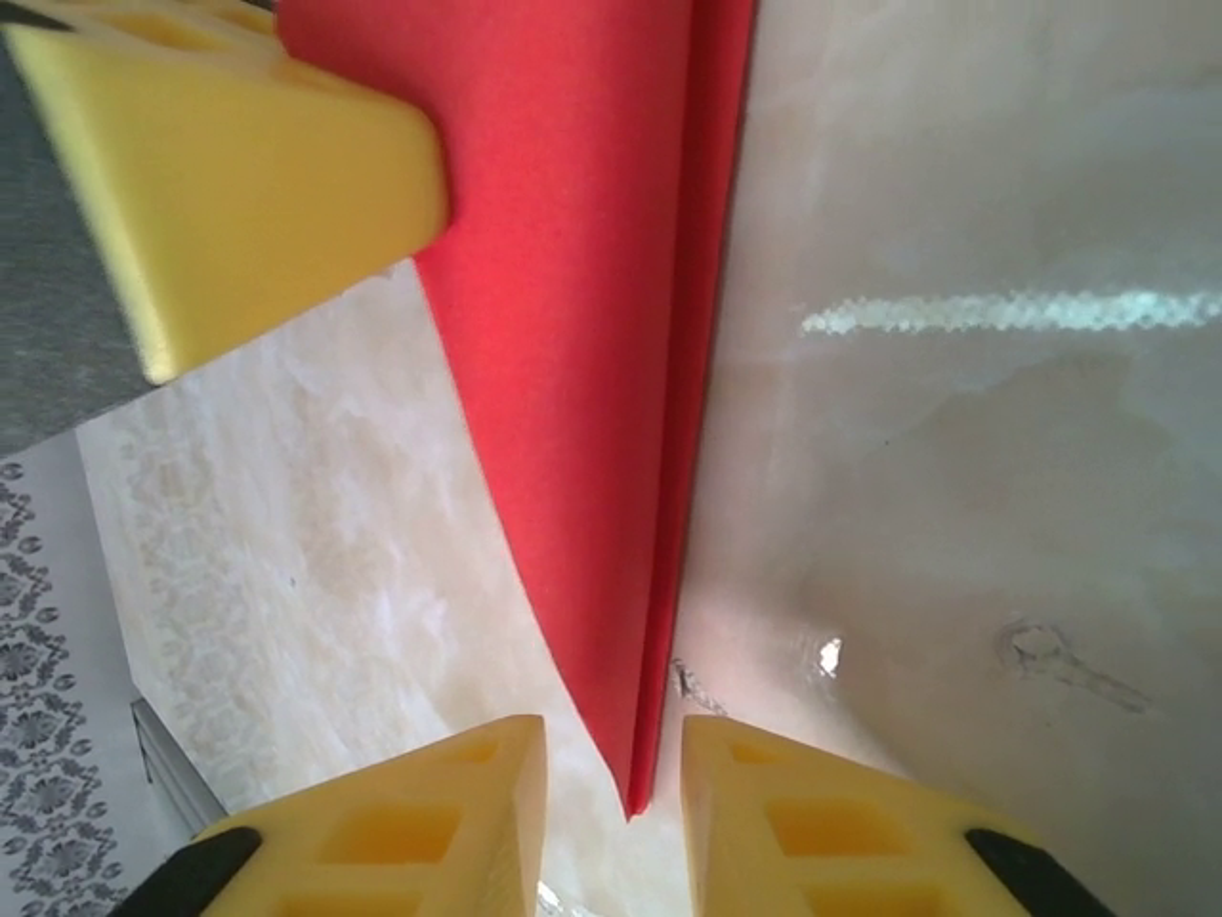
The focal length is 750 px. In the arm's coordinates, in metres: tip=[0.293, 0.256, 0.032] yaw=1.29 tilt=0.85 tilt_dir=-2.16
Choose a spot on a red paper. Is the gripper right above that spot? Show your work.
Red paper: pixel (587, 115)
Where the gripper would land: (728, 689)
Gap right in the picture ≈ -0.005 m
Gap up in the picture ≈ 0.075 m
Picture right, in the arm's axes = (cos(yaw), sin(yaw)) = (cos(1.29), sin(1.29)) = (0.277, 0.961)
Picture up, in the arm's axes = (-sin(yaw), cos(yaw)) = (-0.961, 0.277)
Move = gap right × picture right + gap up × picture up = -0.005 × (0.277, 0.961) + 0.075 × (-0.961, 0.277) = (-0.073, 0.016) m
Goal = tip + move = (0.293, 0.256) + (-0.073, 0.016) = (0.220, 0.272) m
Length of the move = √((-0.073)² + 0.016²) = 0.075 m
Lined up (within 0.02 m)? 0.075 ≥ 0.02, so no
